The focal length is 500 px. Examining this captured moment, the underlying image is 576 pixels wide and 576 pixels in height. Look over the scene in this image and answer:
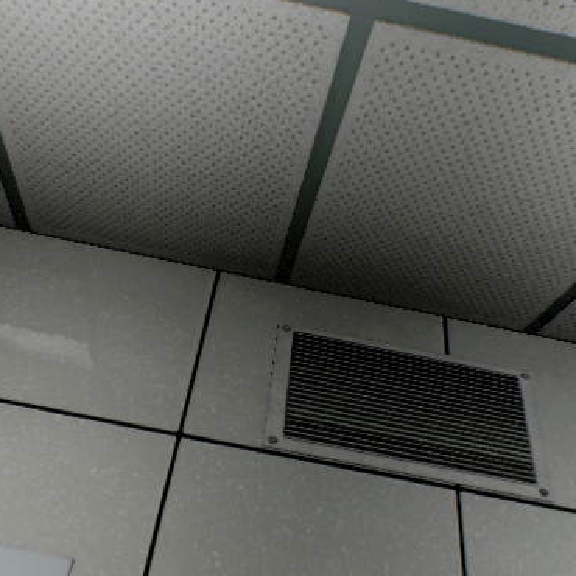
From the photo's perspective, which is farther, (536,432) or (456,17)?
(536,432)

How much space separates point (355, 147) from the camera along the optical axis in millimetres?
1499

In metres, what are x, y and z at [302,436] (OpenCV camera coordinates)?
(0.04, 0.49, 1.59)

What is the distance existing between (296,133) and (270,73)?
179mm

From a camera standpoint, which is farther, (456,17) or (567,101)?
(567,101)

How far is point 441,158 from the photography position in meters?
1.51

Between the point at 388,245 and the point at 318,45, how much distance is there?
27.5 inches

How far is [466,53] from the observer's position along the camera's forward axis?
4.25 feet

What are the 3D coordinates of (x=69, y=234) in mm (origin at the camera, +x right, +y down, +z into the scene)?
(-837, -196, 1861)

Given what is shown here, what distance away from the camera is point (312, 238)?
5.84 ft

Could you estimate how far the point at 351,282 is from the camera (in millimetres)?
1932

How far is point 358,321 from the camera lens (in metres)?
1.96

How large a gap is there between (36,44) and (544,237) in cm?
158

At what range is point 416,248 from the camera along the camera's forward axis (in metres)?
1.77

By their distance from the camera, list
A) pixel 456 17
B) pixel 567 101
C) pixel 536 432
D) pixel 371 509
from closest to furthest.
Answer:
pixel 456 17 → pixel 567 101 → pixel 371 509 → pixel 536 432

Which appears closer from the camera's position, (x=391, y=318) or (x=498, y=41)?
(x=498, y=41)

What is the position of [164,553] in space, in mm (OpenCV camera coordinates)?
(-348, 748, 1288)

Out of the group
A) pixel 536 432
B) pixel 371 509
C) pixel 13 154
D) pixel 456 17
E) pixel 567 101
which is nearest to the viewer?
pixel 456 17

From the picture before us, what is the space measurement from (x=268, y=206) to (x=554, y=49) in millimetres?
827

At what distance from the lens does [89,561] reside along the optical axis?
48.6 inches

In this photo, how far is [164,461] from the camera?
1.45 m

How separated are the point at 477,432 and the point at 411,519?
42cm

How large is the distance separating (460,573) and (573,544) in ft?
1.36
